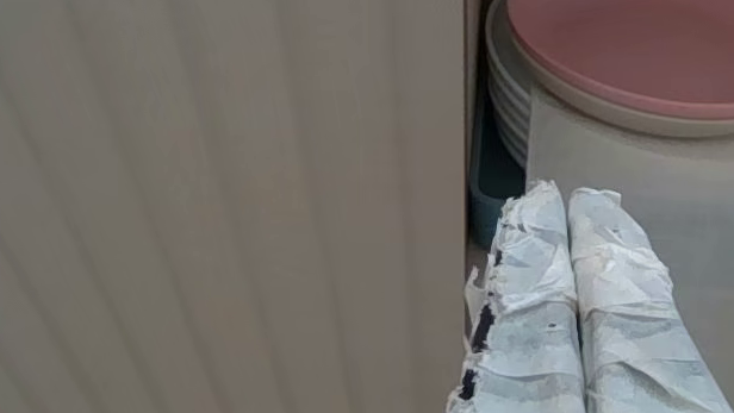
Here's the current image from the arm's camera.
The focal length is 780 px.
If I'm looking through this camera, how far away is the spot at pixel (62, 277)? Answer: 0.442 m
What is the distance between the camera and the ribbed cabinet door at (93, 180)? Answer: 0.395 m
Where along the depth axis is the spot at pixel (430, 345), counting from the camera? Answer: 0.441 m
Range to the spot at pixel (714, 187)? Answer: 0.395 m
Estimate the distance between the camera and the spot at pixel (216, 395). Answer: 0.495 m
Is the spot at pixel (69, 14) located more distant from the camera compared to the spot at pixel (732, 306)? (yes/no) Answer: No
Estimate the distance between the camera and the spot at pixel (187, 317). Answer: 0.449 m
